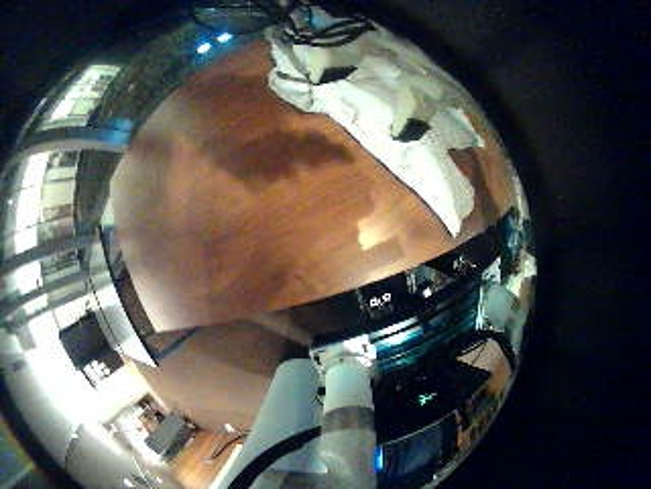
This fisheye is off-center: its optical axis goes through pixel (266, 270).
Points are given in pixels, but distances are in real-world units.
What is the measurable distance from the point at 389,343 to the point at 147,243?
0.613 metres

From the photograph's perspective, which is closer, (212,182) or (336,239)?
(336,239)

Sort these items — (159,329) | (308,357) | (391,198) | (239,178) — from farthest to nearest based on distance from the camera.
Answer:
(308,357) > (159,329) > (239,178) > (391,198)

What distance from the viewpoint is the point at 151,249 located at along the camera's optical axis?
1.078 feet

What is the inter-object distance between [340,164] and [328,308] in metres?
0.940

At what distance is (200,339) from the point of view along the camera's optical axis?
1522 mm

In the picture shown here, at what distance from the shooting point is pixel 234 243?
24.3 cm

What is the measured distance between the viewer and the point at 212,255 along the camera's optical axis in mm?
265

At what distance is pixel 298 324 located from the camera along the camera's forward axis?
1.061 meters

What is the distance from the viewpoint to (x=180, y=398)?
8.748 ft

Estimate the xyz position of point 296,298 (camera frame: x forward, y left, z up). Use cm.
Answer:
(23.2, -4.9, -4.3)

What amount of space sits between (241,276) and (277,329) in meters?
0.991

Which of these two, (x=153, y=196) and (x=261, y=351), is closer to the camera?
(x=153, y=196)

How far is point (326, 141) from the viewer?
0.517 feet

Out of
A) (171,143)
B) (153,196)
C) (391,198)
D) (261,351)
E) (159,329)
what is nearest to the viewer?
(391,198)

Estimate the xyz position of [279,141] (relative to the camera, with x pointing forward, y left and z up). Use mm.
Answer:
(178, -22, 188)

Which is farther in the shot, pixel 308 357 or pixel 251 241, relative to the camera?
pixel 308 357

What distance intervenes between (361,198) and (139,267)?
54.5cm

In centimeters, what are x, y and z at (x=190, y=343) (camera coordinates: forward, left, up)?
(162.9, 90.2, -87.7)

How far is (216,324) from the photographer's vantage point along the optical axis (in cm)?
135.8

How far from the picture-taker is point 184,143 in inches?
8.90

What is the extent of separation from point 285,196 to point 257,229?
63 millimetres

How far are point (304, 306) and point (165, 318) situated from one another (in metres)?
0.840
